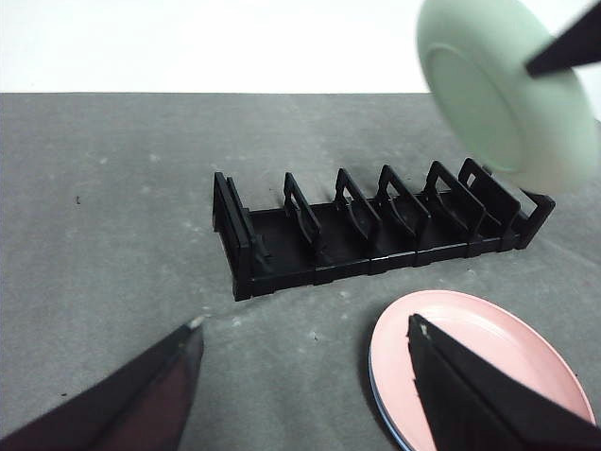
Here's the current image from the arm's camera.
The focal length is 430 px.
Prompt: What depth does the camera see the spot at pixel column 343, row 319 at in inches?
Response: The spot at pixel column 343, row 319 sits about 17.5 inches away.

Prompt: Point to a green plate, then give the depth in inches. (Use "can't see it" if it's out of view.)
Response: column 503, row 112, 11.5 inches

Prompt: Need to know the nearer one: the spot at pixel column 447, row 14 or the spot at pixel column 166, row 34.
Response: The spot at pixel column 447, row 14, by the look of it.

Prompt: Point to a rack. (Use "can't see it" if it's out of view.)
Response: column 375, row 227

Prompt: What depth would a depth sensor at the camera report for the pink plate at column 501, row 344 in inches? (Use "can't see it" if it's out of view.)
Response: It's 17.4 inches away.

